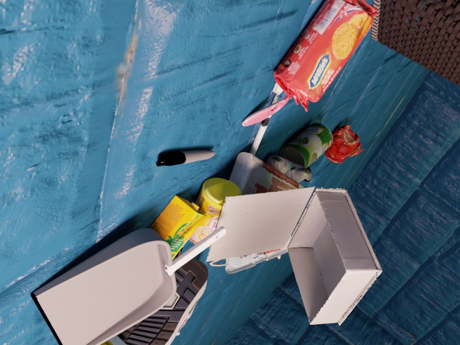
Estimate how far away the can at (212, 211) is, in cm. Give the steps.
Edges: (233, 182), (189, 240)
Actual span across the view: about 11.7 cm
Span in the image = sqrt((233 - 189)^2 + (240 - 182)^2) = 73 px
Focal length: about 470 px
Distance = focal length * actual span / span in the image = 470 * 11.7 / 73 = 75.3 cm
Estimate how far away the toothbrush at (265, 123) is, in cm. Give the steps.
Edges: (279, 86), (250, 153)
Actual span across the view: about 12.2 cm
Span in the image = sqrt((279 - 250)^2 + (153 - 86)^2) = 73 px
Distance = focal length * actual span / span in the image = 470 * 12.2 / 73 = 78.5 cm
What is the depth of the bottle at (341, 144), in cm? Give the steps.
Edges: (324, 153), (359, 136)
Actual span across the view: about 11.1 cm
Span in the image = sqrt((359 - 324)^2 + (153 - 136)^2) = 39 px
Distance = focal length * actual span / span in the image = 470 * 11.1 / 39 = 133.8 cm
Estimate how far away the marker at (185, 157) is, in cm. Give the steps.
Edges: (157, 160), (215, 152)
Actual span across the view: about 7.6 cm
Span in the image = sqrt((215 - 157)^2 + (160 - 152)^2) = 59 px
Distance = focal length * actual span / span in the image = 470 * 7.6 / 59 = 60.5 cm
